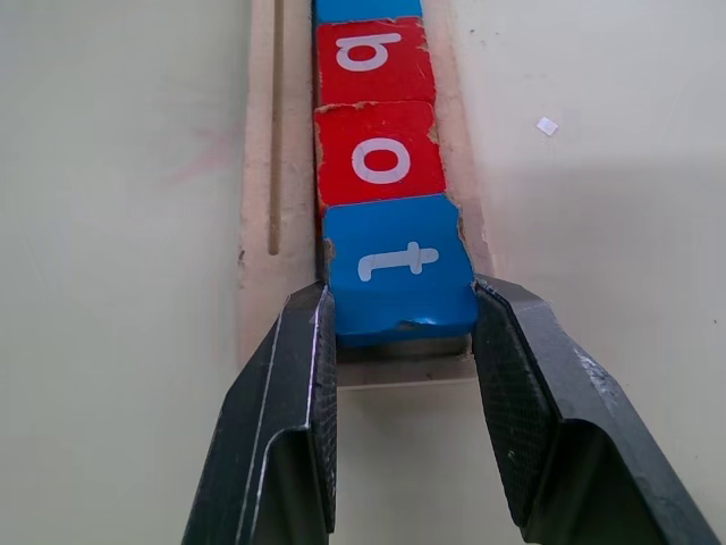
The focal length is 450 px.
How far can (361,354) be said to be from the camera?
0.099 m

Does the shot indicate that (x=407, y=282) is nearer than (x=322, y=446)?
No

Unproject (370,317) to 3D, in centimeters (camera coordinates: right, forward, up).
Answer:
(0.3, 9.0, -0.9)

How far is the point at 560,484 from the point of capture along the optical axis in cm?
6.1

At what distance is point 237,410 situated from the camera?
6.1cm

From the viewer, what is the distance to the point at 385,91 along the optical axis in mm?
114

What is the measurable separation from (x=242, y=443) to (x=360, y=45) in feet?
0.343

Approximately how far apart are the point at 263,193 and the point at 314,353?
58 millimetres

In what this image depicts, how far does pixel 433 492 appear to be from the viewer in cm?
7.9

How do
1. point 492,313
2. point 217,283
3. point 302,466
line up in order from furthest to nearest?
point 217,283
point 492,313
point 302,466

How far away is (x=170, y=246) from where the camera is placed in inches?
4.65

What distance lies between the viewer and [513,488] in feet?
0.232

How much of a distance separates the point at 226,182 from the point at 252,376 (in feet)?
0.247

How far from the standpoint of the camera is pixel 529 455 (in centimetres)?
6.4

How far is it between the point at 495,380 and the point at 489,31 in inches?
4.70

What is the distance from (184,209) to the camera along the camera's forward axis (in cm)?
12.2

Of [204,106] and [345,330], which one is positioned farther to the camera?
[204,106]

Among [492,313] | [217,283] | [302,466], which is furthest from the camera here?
[217,283]

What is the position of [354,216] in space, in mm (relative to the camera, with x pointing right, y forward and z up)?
(-1, 100, 12)

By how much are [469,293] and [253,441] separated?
2.06 inches

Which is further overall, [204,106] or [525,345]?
[204,106]

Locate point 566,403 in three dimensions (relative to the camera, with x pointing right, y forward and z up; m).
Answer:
(0.028, 0.059, -0.017)
